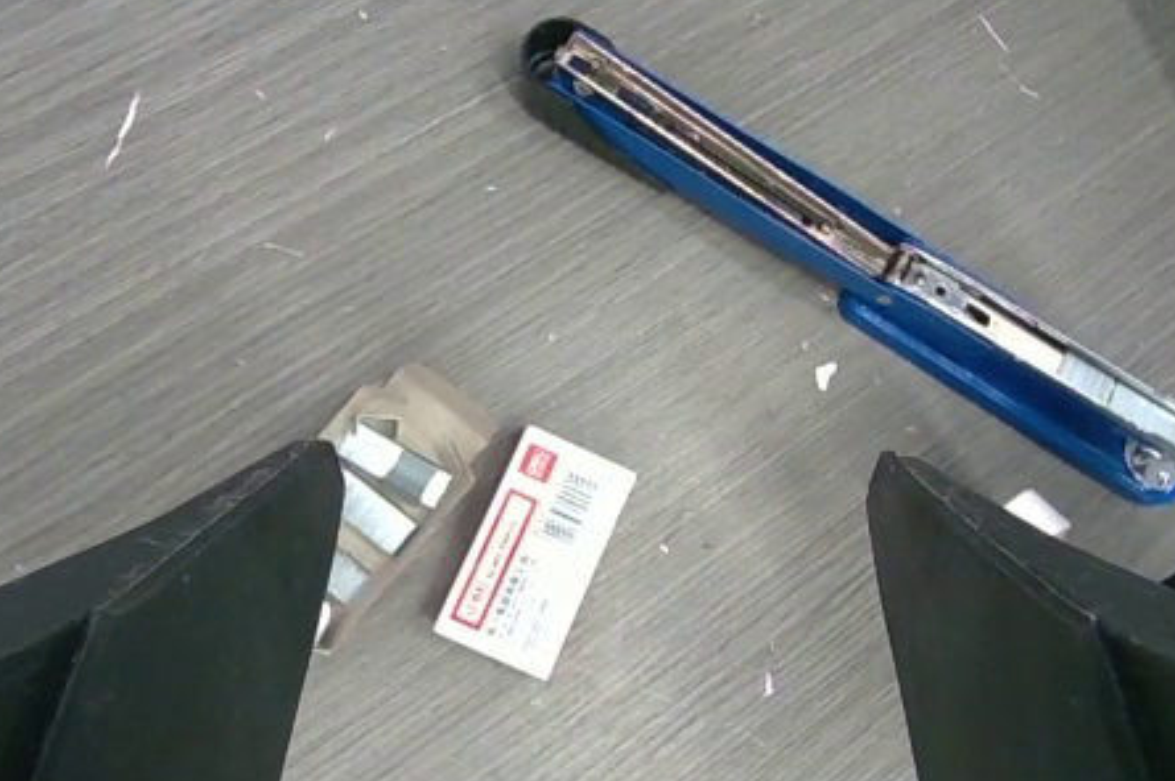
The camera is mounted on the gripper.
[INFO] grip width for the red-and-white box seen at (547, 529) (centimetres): 3.6
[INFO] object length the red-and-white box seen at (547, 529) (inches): 2.6
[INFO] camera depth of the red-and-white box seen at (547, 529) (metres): 0.315
